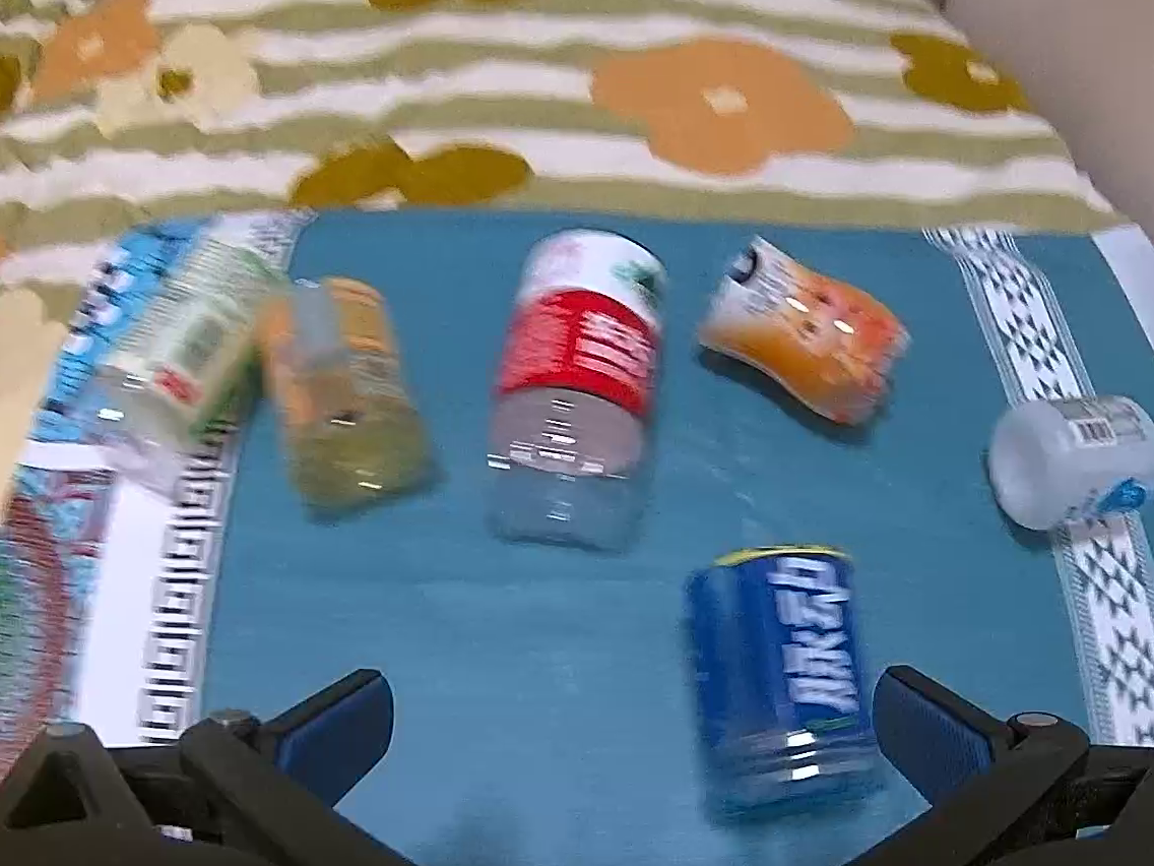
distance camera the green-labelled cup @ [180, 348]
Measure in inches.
Approximately 10.6in.
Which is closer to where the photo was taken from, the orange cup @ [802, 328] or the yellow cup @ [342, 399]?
The yellow cup.
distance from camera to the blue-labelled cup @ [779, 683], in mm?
Approximately 229mm.
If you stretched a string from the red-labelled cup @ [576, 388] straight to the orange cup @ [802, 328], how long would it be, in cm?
Approximately 10.5cm.
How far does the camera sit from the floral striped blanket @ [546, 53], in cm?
Approximately 76.8cm.
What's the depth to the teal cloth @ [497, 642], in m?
Approximately 0.289m.
